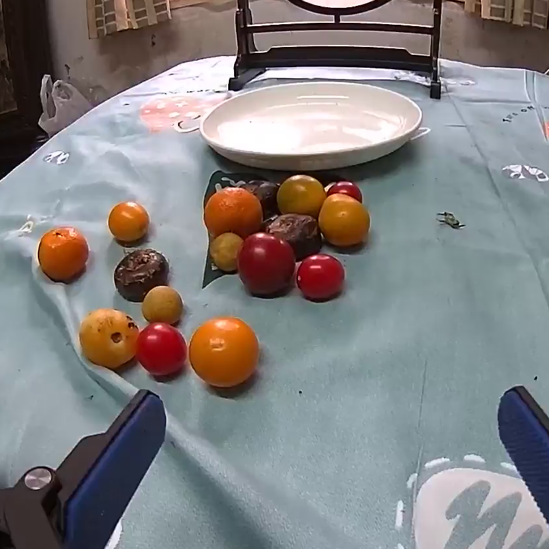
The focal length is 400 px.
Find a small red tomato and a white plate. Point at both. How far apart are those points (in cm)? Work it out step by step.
Small red tomato: at (322, 274), depth ≈ 25.1 cm
White plate: at (314, 124), depth ≈ 47.4 cm
Difference in the image plane ≈ 18.9 cm
Depth difference = 47.4 - 25.1 = 22.3 cm
Straight-line distance = sqrt(difference in the image plane^2 + depth difference^2) = sqrt(18.9^2 + 22.3^2) = 29.2 cm
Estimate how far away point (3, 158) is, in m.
1.33
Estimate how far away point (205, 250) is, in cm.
30.2
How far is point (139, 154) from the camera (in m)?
0.44
